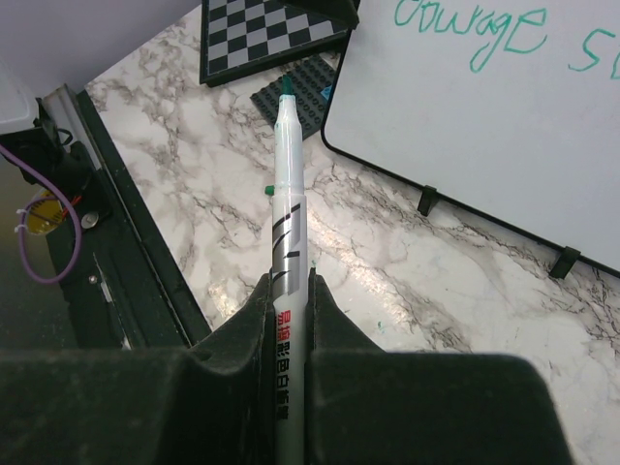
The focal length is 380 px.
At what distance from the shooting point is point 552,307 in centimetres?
36.4

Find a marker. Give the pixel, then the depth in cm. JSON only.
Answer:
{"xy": [289, 194], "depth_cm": 10.6}

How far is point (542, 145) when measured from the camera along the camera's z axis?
1.146 feet

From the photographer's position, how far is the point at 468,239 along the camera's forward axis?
414mm

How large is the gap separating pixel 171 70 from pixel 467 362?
779mm

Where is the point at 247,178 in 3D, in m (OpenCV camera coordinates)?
(-0.091, -0.078, 0.533)

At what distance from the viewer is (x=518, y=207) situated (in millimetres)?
371

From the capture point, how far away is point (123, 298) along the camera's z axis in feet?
1.64

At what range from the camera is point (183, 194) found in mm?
552

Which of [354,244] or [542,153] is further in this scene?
[354,244]

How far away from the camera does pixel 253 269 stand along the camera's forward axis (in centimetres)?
46.8

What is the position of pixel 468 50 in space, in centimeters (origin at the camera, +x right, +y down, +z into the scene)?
(15.3, -18.1, 37.1)

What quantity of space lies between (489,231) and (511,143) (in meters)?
0.10

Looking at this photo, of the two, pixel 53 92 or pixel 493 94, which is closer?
pixel 493 94

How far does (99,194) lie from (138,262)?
0.15m

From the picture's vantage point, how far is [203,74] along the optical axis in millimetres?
629

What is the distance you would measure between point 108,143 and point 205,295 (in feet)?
1.22

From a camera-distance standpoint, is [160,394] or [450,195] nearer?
[160,394]
